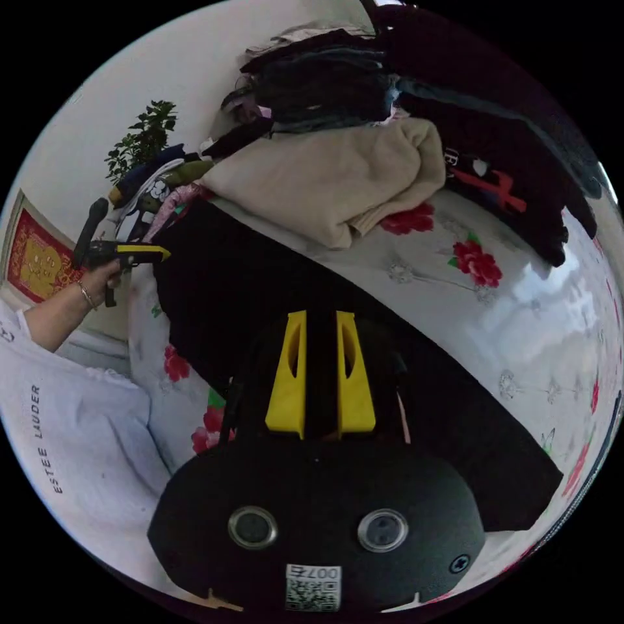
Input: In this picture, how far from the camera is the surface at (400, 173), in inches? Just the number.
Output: 8.0
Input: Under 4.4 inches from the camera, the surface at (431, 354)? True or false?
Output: false
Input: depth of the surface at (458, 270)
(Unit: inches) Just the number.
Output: 7.2
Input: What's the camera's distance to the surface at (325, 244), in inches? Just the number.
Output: 8.8
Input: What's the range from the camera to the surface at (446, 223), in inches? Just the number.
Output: 8.2
